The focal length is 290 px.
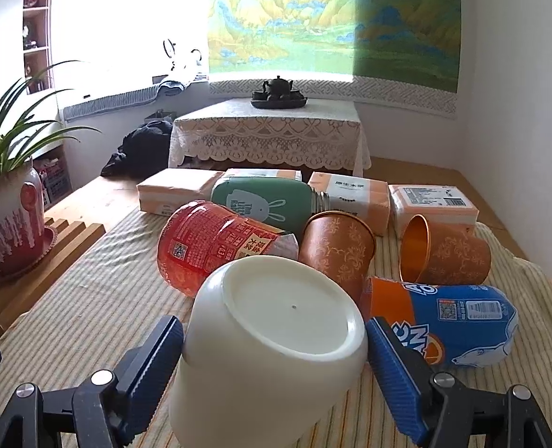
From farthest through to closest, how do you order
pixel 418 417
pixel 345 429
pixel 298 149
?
pixel 298 149 > pixel 345 429 > pixel 418 417

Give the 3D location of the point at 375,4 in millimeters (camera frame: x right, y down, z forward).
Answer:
(536, -1198, 1186)

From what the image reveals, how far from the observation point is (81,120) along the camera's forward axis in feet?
6.14

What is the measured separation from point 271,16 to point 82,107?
158.8 cm

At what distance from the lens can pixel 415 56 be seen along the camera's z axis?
129.1cm

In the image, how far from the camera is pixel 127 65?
2189mm

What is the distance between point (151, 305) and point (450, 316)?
254mm

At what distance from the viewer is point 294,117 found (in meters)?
0.97

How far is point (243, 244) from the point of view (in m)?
0.21

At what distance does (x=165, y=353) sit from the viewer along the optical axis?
0.302ft

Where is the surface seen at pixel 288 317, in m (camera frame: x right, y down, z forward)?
(0.004, 0.032, 0.098)

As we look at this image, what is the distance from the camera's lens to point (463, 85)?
128.5 cm

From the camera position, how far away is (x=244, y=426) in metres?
0.09

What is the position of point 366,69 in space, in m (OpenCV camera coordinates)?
(0.500, -0.862, 1.399)

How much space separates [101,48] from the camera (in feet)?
6.85

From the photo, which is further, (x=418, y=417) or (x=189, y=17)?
(x=189, y=17)

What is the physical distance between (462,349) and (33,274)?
509 mm

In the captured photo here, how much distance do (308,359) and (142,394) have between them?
0.05 meters

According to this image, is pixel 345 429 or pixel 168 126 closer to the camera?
pixel 345 429

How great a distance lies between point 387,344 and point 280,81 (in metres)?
1.28

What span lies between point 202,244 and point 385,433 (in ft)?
0.63

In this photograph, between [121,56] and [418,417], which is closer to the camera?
[418,417]

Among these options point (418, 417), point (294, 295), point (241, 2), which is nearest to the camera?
point (418, 417)
